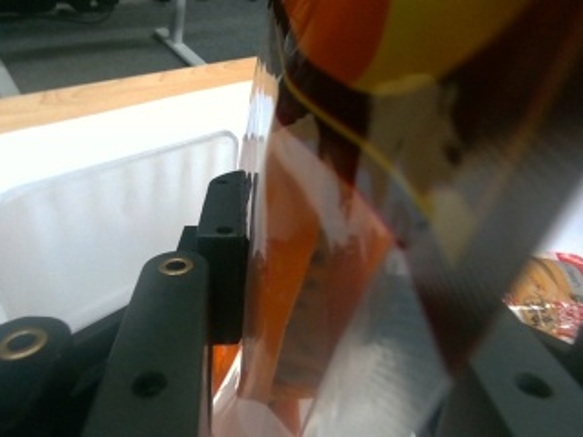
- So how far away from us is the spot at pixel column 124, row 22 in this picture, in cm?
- 187.3 centimeters
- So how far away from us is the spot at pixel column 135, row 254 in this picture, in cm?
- 24.8 centimeters
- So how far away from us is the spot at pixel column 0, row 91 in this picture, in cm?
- 125.5 centimeters
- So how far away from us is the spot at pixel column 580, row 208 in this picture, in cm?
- 42.2 centimeters
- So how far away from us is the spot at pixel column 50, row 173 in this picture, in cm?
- 26.2 centimeters
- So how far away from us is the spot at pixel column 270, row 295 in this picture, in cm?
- 8.0 centimeters
